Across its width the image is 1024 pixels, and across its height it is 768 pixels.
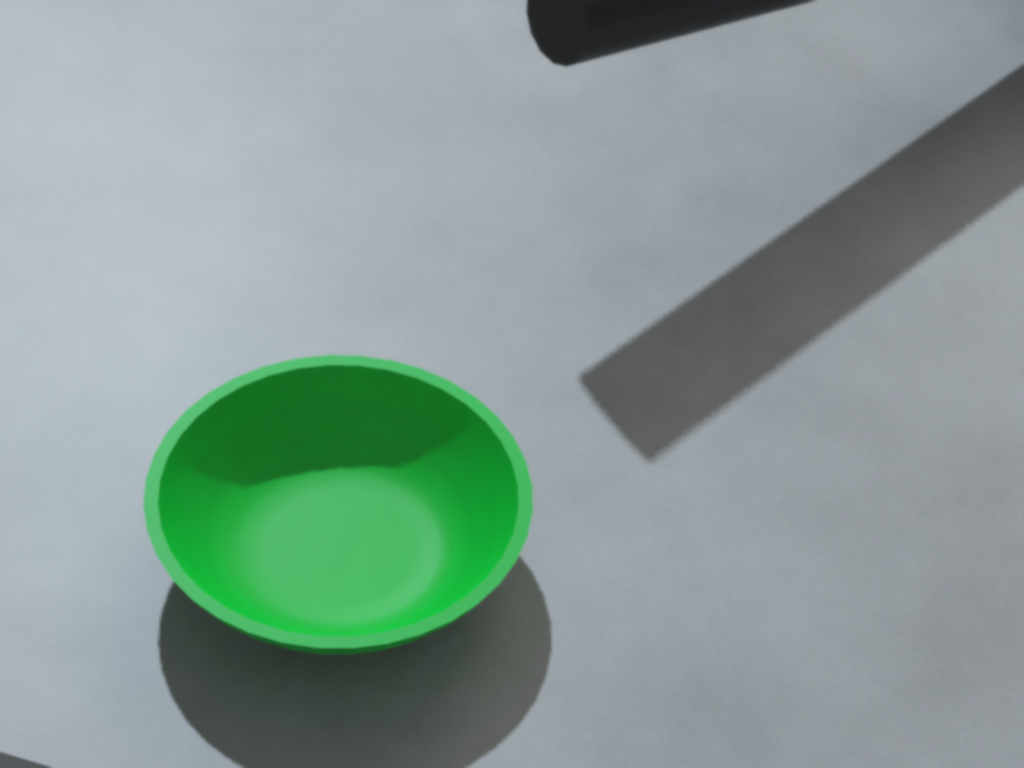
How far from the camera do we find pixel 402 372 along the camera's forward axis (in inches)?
24.58

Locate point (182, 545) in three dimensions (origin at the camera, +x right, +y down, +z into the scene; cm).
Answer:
(-6.8, 3.4, 59.7)

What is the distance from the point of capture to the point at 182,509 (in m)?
0.60

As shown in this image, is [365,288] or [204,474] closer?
[204,474]

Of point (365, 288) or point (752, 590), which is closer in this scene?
point (752, 590)

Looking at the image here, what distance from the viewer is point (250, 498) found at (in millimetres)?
619

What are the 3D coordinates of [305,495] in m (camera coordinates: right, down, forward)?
(-0.045, 0.024, 0.621)

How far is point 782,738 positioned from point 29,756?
0.15 meters

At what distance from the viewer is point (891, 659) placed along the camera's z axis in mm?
602

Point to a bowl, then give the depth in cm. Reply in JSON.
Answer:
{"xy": [338, 503], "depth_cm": 62.0}

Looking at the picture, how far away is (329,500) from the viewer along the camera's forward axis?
620mm

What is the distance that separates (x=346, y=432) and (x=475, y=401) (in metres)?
0.03

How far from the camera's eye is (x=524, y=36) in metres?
0.74

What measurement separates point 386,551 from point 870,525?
0.349ft

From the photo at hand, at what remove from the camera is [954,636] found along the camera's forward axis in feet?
1.99

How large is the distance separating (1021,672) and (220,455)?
0.577 feet

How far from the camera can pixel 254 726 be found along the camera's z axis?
0.58 metres

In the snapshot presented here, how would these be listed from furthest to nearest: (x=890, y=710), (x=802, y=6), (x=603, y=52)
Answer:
(x=802, y=6), (x=603, y=52), (x=890, y=710)
